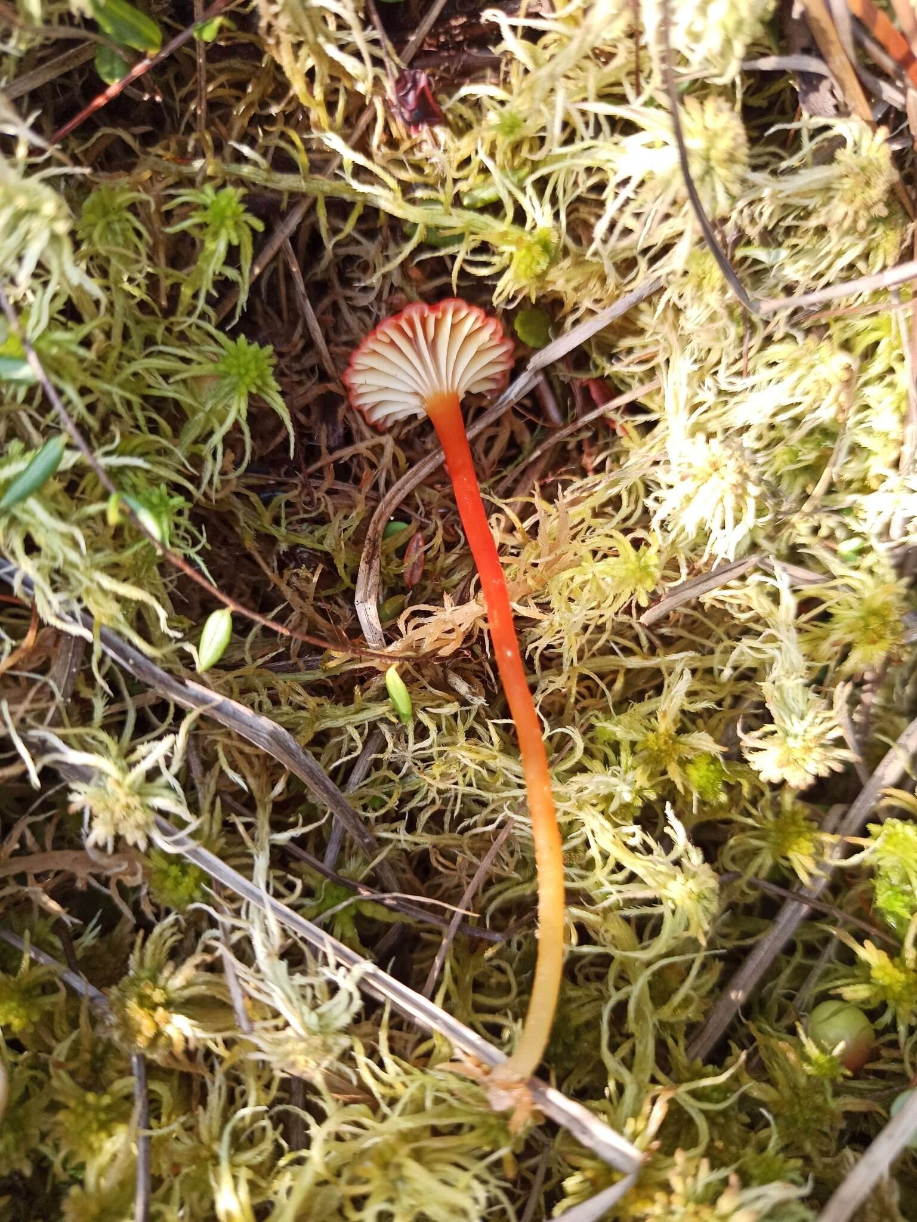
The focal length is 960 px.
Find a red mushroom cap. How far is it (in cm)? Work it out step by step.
Position in the image: (427, 360)
Opposite edges: (348, 389), (503, 334)
Apparent size = sqrt((503 - 348)^2 + (389 - 334)^2) = 164 px
Actual size ≈ 1.9 cm
Depth = focal length * actual size / apparent size = 960 * 1.9 / 164 = 11.1 cm
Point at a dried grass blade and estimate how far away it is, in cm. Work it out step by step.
Position in the image: (413, 1006)
Opposite edges: (157, 823), (637, 1163)
Apparent size = sqrt((637 - 157)^2 + (1163 - 823)^2) = 588 px
Actual size ≈ 6.7 cm
Depth = focal length * actual size / apparent size = 960 * 6.7 / 588 = 10.9 cm
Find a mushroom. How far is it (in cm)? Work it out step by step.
Position in the image: (435, 390)
Opposite edges: (423, 304), (533, 1068)
Apparent size = sqrt((533 - 423)^2 + (1068 - 304)^2) = 772 px
Actual size ≈ 9.1 cm
Depth = focal length * actual size / apparent size = 960 * 9.1 / 772 = 11.3 cm
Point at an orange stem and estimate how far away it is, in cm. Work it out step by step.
Position in the image: (525, 736)
Opposite edges: (451, 394), (534, 1068)
Apparent size = sqrt((534 - 451)^2 + (1068 - 394)^2) = 679 px
Actual size ≈ 8.0 cm
Depth = focal length * actual size / apparent size = 960 * 8.0 / 679 = 11.3 cm
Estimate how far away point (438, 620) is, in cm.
12.1
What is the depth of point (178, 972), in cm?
11.0
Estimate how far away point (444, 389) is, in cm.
11.6
